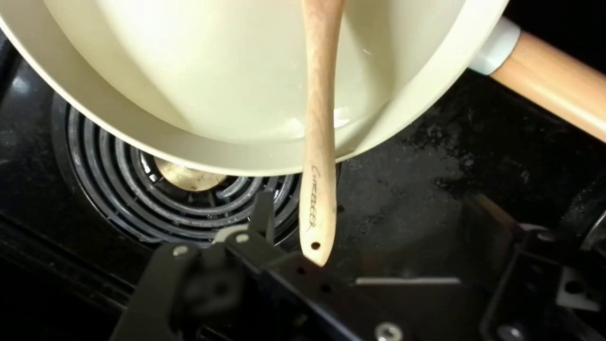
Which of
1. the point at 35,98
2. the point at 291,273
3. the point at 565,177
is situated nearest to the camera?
the point at 291,273

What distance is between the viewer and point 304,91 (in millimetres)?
234

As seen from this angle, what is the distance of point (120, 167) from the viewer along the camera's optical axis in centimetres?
27.8

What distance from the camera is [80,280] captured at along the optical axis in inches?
12.77

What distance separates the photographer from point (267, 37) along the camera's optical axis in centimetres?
22.7

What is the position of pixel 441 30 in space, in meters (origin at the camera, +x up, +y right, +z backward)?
(0.081, 0.078, -0.200)

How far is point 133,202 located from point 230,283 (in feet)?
0.701

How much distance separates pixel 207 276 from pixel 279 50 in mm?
164

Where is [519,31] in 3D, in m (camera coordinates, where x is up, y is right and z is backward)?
(0.078, 0.119, -0.193)

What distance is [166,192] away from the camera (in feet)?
0.948

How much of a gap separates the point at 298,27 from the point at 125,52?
0.383ft

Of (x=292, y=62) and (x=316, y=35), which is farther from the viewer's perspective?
(x=292, y=62)

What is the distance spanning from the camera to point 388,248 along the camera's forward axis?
0.325 meters

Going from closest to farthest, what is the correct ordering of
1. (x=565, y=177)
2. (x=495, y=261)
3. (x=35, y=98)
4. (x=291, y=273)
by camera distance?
(x=291, y=273) → (x=495, y=261) → (x=35, y=98) → (x=565, y=177)

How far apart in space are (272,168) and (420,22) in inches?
4.96

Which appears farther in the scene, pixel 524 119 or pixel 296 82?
pixel 524 119

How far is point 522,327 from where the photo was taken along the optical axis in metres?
0.070

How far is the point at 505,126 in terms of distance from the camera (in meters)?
0.275

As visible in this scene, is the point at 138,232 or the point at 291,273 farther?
the point at 138,232

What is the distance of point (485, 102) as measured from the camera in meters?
0.267

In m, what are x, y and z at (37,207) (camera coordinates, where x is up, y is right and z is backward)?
(-0.032, -0.236, -0.307)

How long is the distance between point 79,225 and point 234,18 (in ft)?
0.768

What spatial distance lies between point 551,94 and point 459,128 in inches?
2.74
